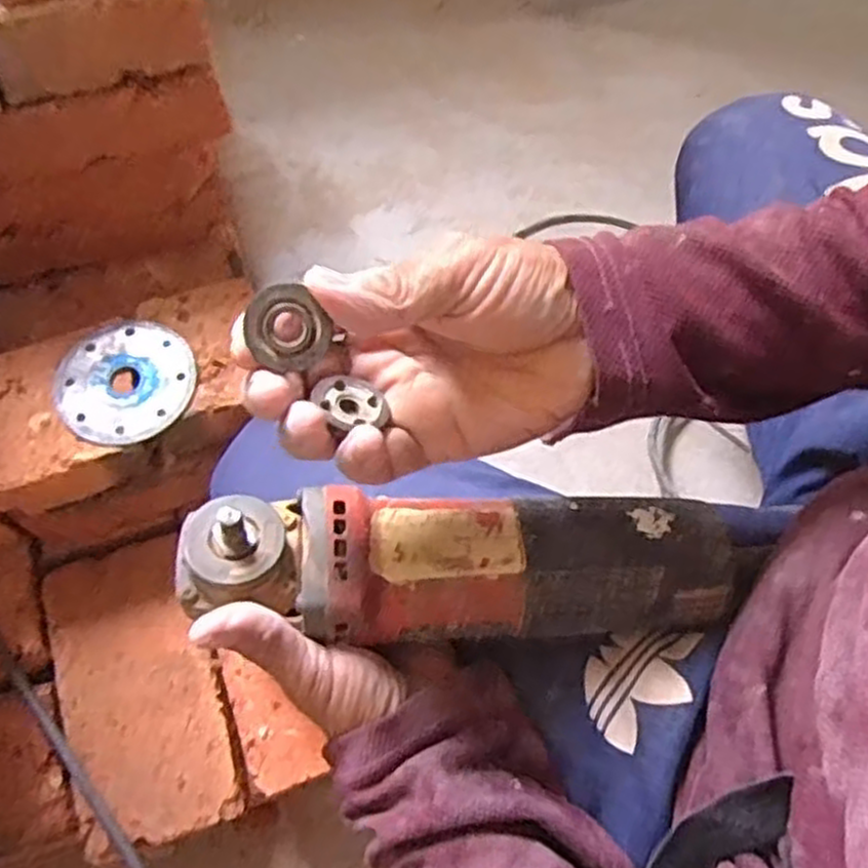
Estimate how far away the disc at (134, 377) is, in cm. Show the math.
Edges: (52, 385), (196, 384)
Real size ≈ 9.4 cm
Size in the image = √((196 − 52)² + (385 − 384)²) = 144 px
Focal length ≈ 800 px
Distance = focal length × real size / size in the image = 800 × 9.4 / 144 = 52.2 cm
